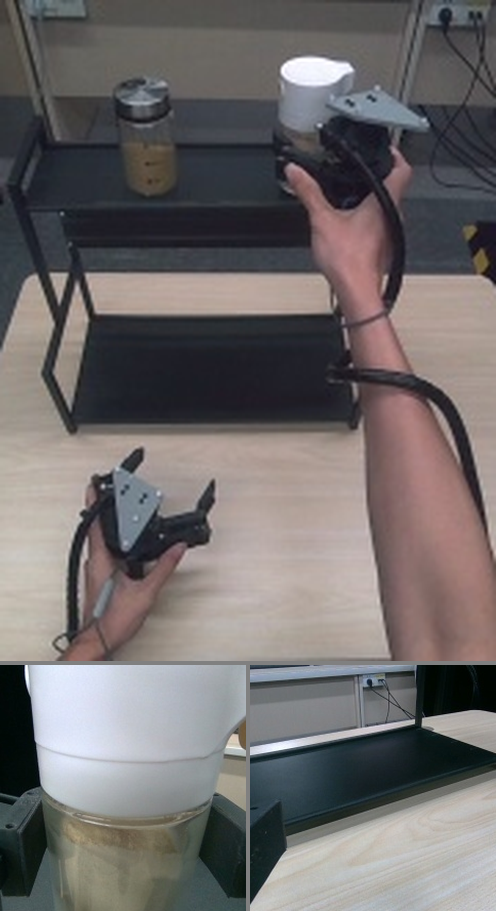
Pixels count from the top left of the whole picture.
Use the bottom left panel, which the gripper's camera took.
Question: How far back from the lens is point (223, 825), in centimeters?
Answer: 8.9

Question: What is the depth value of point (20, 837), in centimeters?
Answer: 7.1

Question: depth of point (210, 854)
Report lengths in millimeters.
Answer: 96

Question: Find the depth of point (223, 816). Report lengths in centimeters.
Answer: 8.9

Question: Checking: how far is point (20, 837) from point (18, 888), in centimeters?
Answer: 1.9

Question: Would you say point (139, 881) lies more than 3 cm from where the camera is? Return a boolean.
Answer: True

